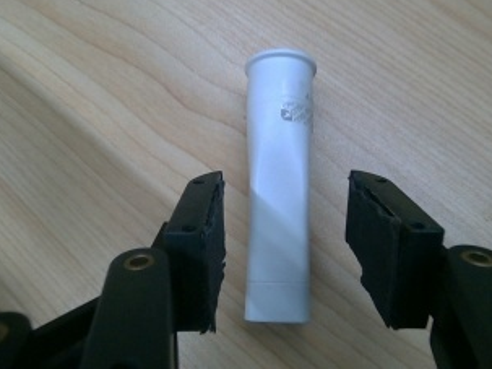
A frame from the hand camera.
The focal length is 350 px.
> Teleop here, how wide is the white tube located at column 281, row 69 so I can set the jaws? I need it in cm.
1.8 cm
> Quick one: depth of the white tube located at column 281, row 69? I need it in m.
0.118 m
